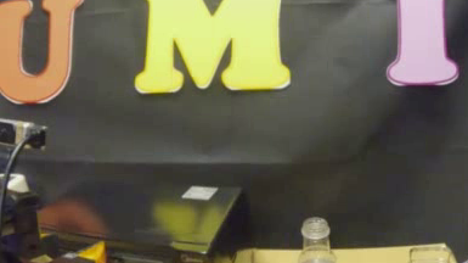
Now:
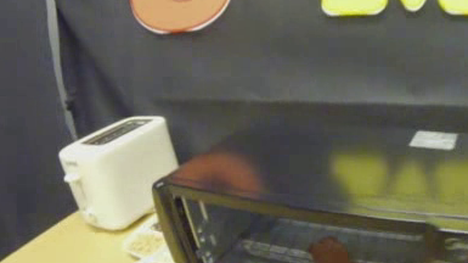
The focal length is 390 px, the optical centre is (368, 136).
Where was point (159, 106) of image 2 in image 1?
[19, 165]
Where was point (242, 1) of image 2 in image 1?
[77, 79]
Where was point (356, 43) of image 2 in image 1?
[162, 114]
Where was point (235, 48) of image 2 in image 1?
[73, 117]
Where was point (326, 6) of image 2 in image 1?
[138, 86]
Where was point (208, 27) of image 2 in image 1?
[52, 100]
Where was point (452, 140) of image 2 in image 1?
[212, 192]
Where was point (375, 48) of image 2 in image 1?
[175, 118]
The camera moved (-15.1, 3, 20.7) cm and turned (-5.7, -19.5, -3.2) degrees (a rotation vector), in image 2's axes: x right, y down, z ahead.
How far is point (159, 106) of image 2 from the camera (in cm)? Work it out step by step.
Match in image 1: (19, 165)
Lens distortion: too large to triangulate
Depth ≈ 78.2 cm
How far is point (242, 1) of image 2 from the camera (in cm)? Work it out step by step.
Match in image 1: (77, 79)
Lens distortion: too large to triangulate
Depth ≈ 67.7 cm
